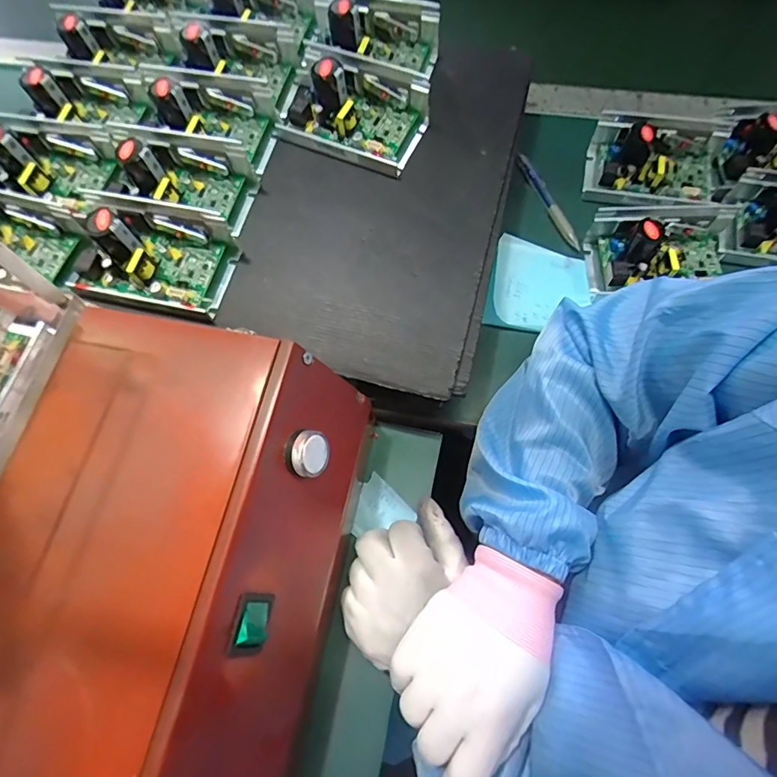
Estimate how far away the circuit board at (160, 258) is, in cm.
39.5
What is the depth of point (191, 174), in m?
0.395
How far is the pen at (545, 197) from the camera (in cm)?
51.1
